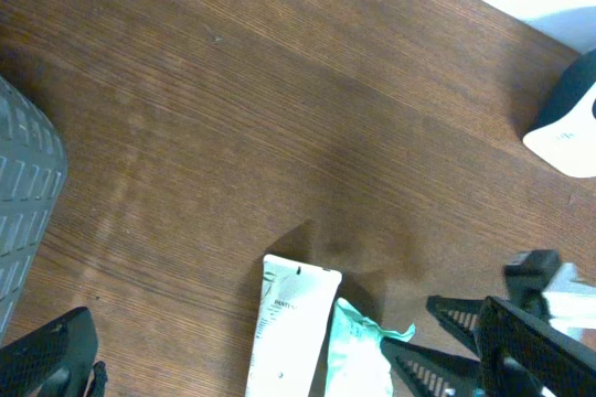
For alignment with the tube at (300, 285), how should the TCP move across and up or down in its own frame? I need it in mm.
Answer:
Move 21 mm right and 139 mm down.
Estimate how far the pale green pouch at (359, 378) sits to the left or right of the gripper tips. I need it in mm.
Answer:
It comes to 75 mm right.
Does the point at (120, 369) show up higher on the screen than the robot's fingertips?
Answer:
No.
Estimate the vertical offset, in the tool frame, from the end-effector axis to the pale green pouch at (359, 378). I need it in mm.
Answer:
Move 219 mm down.
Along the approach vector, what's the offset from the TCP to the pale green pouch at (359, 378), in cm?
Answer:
Around 15.0 cm to go.
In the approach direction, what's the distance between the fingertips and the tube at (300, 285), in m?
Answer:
That'd be 0.185 m.
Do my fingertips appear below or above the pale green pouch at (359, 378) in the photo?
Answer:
The fingertips appear above the pale green pouch at (359, 378) in the photo.
